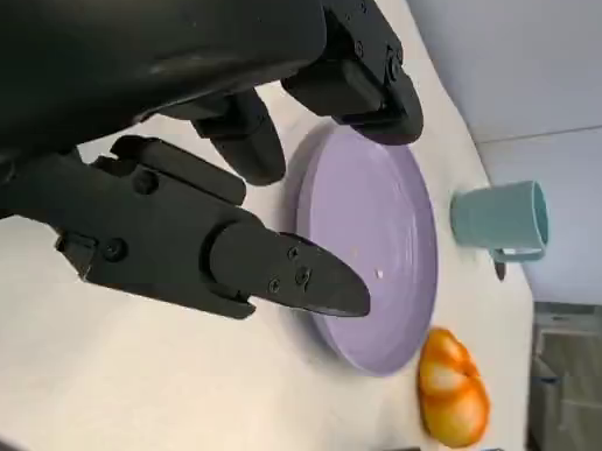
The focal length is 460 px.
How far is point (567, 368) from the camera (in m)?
3.984
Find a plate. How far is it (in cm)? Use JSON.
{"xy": [364, 242], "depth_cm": 37.8}
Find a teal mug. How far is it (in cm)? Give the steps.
Pixel: (502, 222)
Opposite edges: (454, 233), (547, 218)
Size in the image = √((547 − 454)² + (233 − 218)²) = 94 px
Physical size ≈ 11.1 cm
Depth = focal length × physical size ÷ size in the image = 460 × 11.1 ÷ 94 = 54.3 cm
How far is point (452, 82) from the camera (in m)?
0.611
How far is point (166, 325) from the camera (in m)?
0.226
